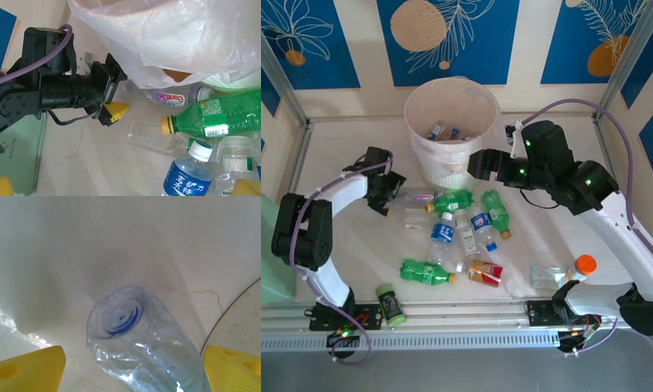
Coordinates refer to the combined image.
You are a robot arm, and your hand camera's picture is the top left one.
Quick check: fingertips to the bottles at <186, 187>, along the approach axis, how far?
about 19.2 centimetres
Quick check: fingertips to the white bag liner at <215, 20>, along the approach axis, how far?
about 9.9 centimetres
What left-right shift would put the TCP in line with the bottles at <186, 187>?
right by 9.3 centimetres
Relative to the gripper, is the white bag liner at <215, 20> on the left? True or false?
false
